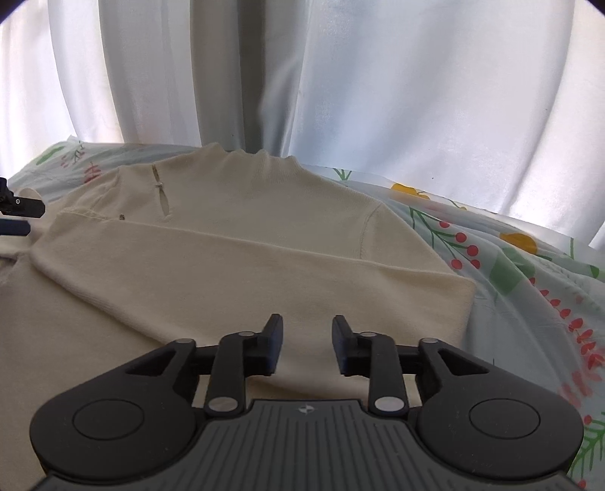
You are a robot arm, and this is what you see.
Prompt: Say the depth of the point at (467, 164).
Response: Roughly 31.7 centimeters

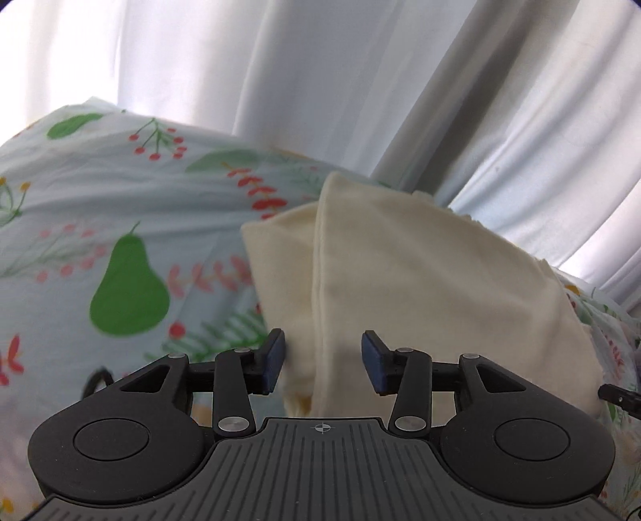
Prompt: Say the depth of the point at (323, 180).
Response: Roughly 31.8 centimeters

